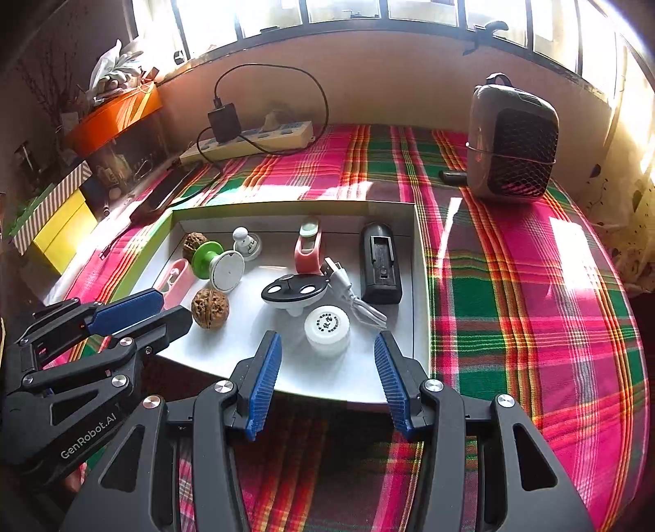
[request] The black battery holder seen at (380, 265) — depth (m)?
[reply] About 0.166 metres from the camera.
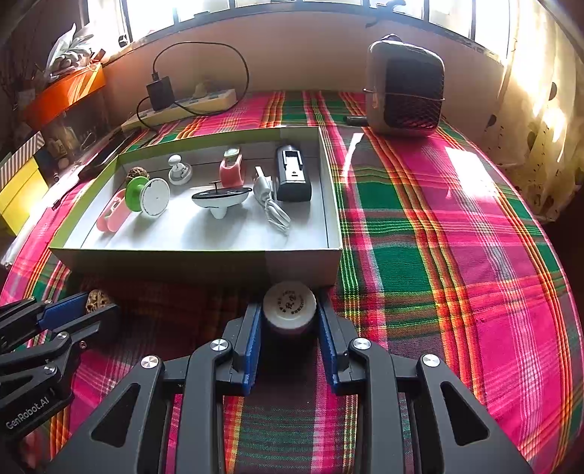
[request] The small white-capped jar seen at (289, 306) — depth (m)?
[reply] About 0.109 metres from the camera.
